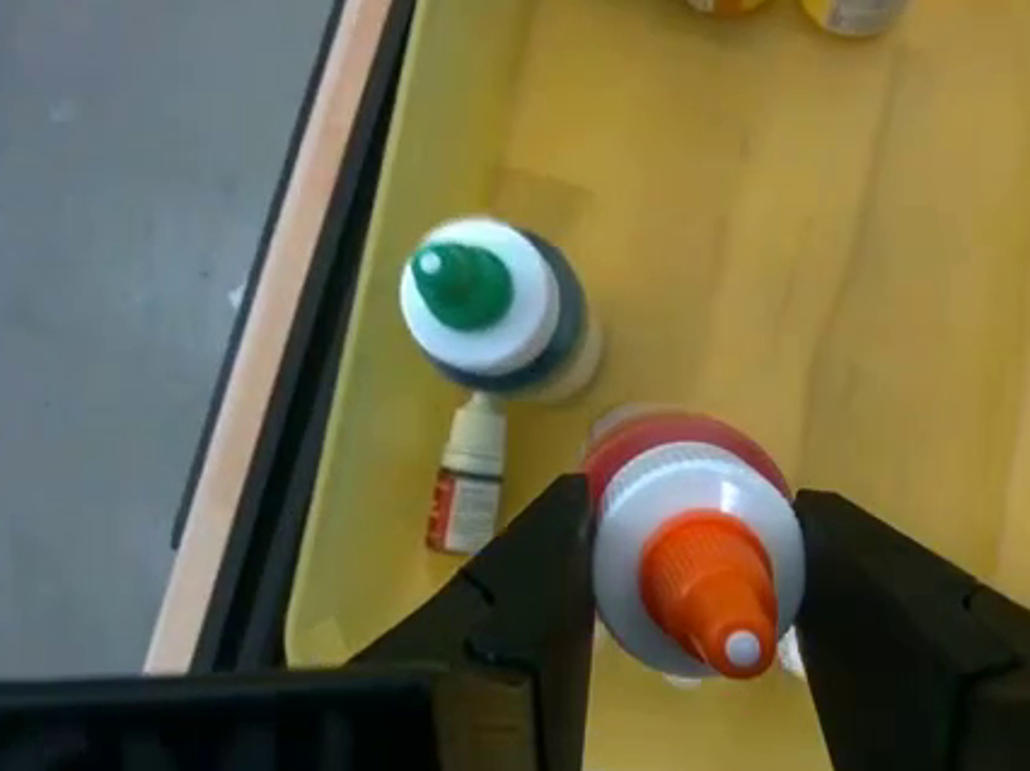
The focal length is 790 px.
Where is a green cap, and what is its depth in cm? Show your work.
Pixel: (460, 271)
Edge pixels: (417, 286), (511, 286)
Size in the image = 511 - 417 = 94 px
Actual size ~ 1.6 cm
Depth = focal length * actual size / size in the image = 790 * 1.6 / 94 = 13.4 cm
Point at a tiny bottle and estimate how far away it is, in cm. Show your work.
Pixel: (465, 503)
Edge pixels: (439, 469), (501, 479)
Size in the image = sqrt((501 - 439)**2 + (479 - 469)**2) = 63 px
Actual size ~ 1.8 cm
Depth = focal length * actual size / size in the image = 790 * 1.8 / 63 = 22.6 cm
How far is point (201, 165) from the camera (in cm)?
112.4
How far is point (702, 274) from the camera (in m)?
0.237
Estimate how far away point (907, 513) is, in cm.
23.1
